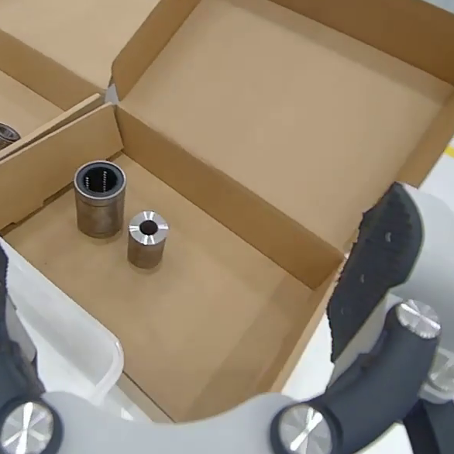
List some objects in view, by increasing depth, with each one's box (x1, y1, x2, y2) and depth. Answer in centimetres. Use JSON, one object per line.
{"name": "metal cylinder bushing", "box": [127, 211, 169, 269], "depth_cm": 37.0}
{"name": "metal cylinder bushing", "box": [74, 161, 126, 238], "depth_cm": 38.8}

